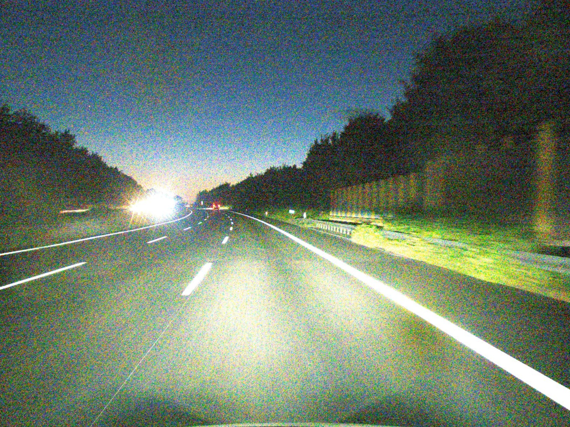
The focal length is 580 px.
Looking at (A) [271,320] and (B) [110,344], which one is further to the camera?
(A) [271,320]

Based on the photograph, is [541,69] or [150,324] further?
[541,69]

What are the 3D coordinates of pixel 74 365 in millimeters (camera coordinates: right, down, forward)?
(-2102, 1453, 5711)

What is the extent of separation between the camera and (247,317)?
840 cm

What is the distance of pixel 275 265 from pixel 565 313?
898cm

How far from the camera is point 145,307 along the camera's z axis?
30.1 feet

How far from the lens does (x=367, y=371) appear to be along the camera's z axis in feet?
18.7

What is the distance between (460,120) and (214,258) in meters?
13.7

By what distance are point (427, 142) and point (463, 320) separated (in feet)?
63.5

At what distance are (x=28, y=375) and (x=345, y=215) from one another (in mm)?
40388

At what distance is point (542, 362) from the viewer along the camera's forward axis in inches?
239

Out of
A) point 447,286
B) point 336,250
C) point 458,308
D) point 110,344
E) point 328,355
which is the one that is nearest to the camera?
point 328,355

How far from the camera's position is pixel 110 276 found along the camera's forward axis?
13.6 metres

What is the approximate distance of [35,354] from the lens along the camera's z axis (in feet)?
20.0

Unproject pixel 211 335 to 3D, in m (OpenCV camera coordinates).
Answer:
(-0.92, 1.45, 7.14)

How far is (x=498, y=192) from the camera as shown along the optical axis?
17397 mm

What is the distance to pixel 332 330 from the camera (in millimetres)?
7592

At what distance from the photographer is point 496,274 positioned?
42.8 ft

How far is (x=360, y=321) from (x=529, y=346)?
2338 mm

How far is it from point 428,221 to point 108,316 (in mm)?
13979

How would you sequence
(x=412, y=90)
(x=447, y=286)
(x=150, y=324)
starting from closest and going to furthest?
1. (x=150, y=324)
2. (x=447, y=286)
3. (x=412, y=90)

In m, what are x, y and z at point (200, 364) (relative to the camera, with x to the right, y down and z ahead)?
(-0.86, 1.47, 5.85)
